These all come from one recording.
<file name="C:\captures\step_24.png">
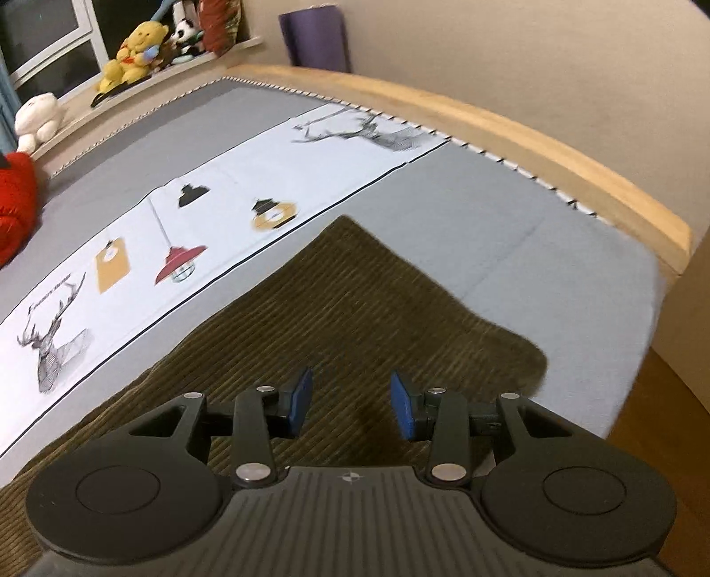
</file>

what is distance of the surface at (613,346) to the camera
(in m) 0.234
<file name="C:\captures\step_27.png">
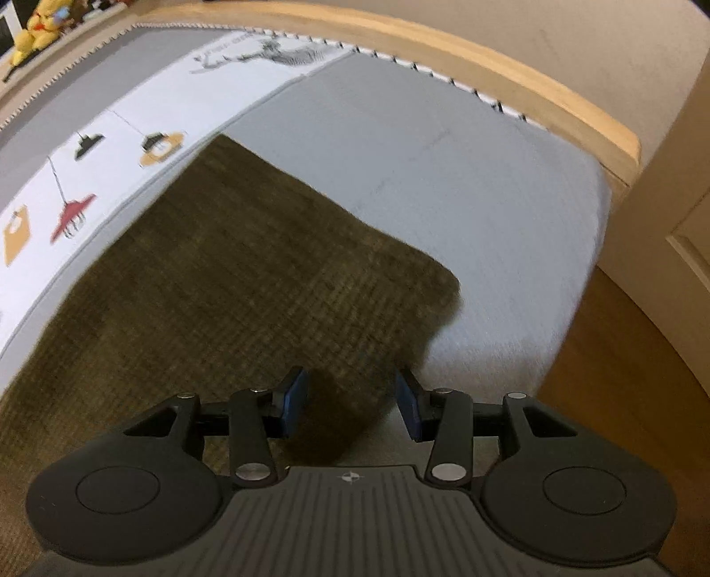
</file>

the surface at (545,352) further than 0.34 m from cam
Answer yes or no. no
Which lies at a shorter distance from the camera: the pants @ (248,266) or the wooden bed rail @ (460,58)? pants
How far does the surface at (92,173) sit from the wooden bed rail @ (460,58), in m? 0.477
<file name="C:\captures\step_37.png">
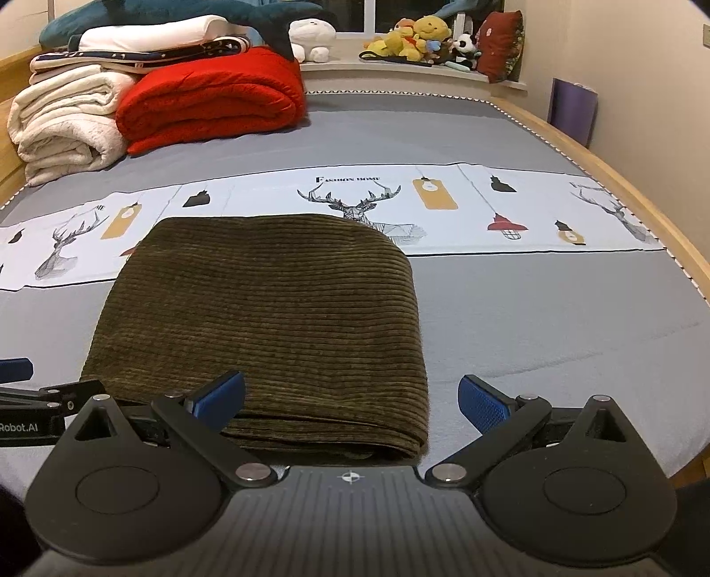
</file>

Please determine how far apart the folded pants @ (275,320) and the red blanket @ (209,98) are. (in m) 0.784
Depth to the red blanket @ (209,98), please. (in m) 0.753
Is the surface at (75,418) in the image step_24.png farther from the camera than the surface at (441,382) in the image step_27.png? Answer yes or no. yes
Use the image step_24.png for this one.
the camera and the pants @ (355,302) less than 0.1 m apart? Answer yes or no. no
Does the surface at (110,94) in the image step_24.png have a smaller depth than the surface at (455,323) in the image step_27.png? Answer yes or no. no
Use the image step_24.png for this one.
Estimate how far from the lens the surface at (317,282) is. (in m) 0.299
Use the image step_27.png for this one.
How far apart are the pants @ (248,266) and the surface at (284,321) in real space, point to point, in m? 0.047
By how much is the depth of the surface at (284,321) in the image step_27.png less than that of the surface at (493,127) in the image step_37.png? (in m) 0.768
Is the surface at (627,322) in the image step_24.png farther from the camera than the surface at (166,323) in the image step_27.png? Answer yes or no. yes
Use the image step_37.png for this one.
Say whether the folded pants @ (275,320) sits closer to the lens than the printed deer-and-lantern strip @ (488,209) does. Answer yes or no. yes
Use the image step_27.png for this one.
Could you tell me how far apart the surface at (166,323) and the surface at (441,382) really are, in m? 0.180
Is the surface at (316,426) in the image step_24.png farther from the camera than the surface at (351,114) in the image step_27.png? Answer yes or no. no
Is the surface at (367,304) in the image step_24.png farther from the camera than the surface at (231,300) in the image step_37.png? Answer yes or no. no
